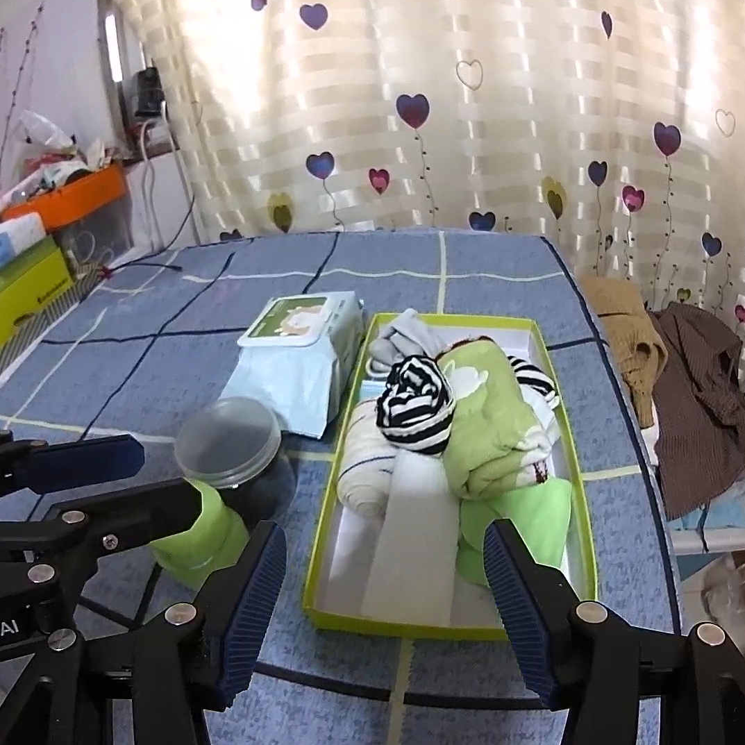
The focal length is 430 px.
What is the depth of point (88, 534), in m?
0.096
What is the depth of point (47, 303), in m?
0.616
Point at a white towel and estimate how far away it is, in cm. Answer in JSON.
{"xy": [412, 578], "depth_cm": 21.7}
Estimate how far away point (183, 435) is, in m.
0.260
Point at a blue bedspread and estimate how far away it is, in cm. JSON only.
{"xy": [354, 741], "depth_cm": 17.1}
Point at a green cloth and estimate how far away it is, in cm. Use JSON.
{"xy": [496, 430], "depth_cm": 21.6}
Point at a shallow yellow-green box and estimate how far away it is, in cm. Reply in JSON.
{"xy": [342, 549], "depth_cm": 24.8}
